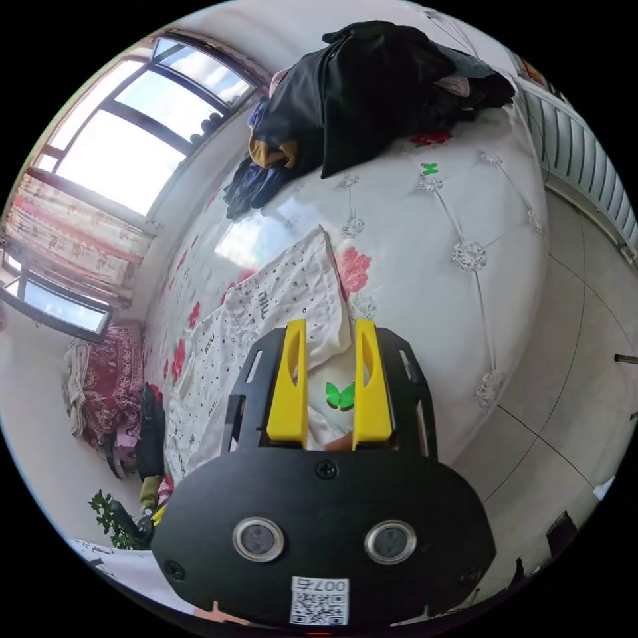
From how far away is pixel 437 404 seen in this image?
0.118 m

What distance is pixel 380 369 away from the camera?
81 millimetres

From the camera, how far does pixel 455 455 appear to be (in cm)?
10.1

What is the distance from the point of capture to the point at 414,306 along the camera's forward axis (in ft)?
0.483

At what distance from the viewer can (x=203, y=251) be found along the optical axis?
609 millimetres

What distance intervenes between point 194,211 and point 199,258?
1.059m

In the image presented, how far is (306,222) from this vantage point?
0.268m

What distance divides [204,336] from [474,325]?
17.63 inches

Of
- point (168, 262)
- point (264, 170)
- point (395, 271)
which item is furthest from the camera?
point (168, 262)

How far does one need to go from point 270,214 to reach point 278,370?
1.262 feet

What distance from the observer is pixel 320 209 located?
25.8 centimetres

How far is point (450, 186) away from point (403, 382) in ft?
0.757

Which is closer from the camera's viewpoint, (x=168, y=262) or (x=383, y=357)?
(x=383, y=357)

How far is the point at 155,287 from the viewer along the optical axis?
1215 millimetres

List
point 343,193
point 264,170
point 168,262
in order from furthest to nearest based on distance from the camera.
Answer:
point 168,262 → point 264,170 → point 343,193

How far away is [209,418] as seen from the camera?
0.927ft

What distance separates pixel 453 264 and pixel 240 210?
550 mm

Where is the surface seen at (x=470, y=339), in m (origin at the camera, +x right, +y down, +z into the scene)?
(0.116, 0.010, 0.115)

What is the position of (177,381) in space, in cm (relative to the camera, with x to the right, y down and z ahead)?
(-41.4, 15.9, 44.0)

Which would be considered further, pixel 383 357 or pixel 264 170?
pixel 264 170

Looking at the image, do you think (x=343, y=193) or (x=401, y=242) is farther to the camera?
(x=343, y=193)

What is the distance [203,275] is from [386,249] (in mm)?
548

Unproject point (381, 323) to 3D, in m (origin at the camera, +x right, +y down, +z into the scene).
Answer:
(0.056, -0.002, 0.160)
